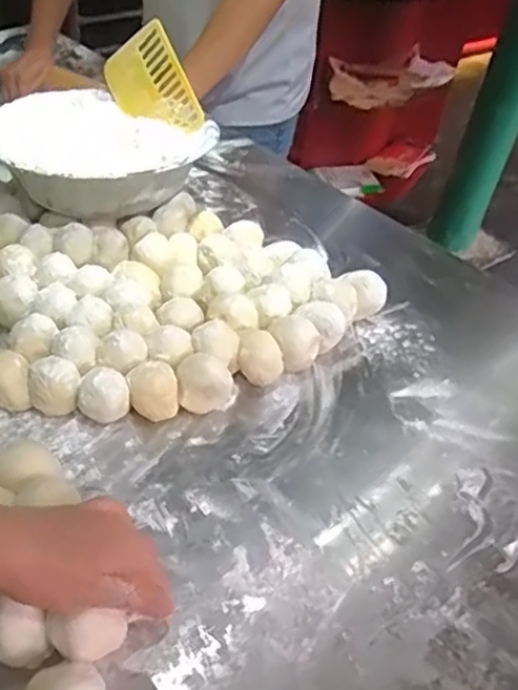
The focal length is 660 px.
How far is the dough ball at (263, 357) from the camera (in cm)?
67.2
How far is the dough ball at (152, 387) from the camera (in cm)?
63.7
